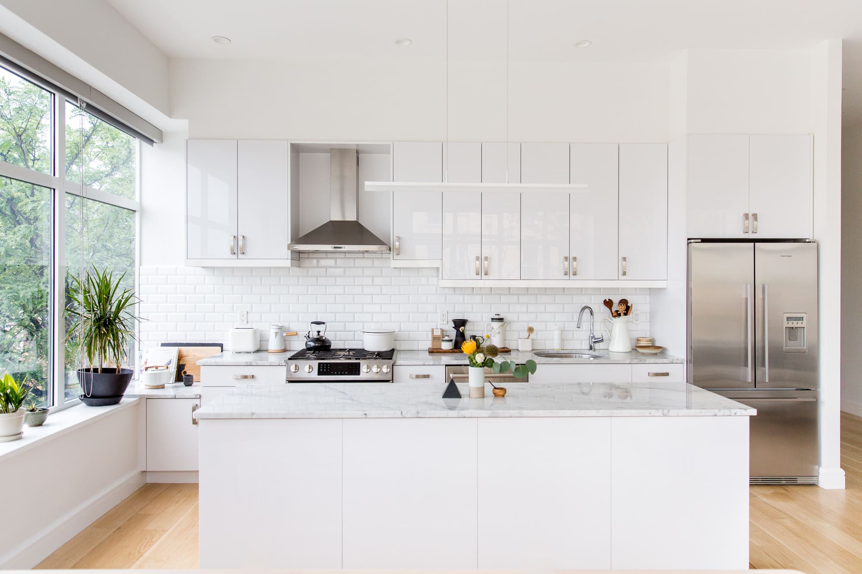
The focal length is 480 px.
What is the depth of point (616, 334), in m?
4.023
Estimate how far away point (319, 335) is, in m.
3.967
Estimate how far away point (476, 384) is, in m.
2.361
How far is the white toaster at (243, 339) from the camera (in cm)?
396.5
